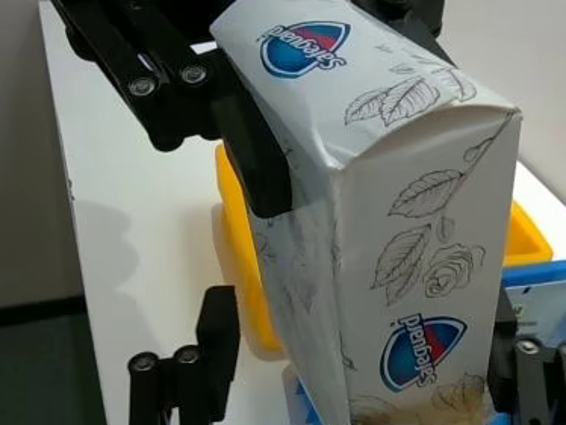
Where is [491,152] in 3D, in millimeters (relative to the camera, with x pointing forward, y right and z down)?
(95, 34, -10)

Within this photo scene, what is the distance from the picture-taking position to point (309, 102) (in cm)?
9.9

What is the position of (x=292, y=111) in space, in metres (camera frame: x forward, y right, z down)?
(0.101, 0.002, -0.017)

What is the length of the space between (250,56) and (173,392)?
85 mm

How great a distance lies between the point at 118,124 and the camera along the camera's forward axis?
2.168 feet

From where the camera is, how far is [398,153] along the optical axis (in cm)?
9.0

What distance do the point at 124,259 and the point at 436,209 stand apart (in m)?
0.448

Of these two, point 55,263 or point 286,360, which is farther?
point 55,263

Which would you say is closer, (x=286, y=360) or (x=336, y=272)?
(x=336, y=272)

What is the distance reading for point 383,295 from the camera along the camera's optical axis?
0.357 feet

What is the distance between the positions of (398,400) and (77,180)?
1.694ft

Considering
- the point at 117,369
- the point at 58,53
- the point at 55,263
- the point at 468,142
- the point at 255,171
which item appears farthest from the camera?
the point at 55,263

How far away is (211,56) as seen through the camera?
0.129 m

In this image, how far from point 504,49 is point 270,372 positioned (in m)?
0.478

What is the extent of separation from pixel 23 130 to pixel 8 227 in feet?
0.688

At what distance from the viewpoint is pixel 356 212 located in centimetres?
9.5

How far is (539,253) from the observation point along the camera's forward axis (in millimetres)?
467

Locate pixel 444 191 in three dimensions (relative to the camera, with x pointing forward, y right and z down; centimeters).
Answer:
(9.7, 2.7, -0.4)

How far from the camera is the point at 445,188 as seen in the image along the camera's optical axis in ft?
0.319

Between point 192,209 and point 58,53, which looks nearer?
point 192,209

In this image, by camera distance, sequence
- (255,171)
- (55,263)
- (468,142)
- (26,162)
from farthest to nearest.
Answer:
(55,263) → (26,162) → (255,171) → (468,142)

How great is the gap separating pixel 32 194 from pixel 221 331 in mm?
989

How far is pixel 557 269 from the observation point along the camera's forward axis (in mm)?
432
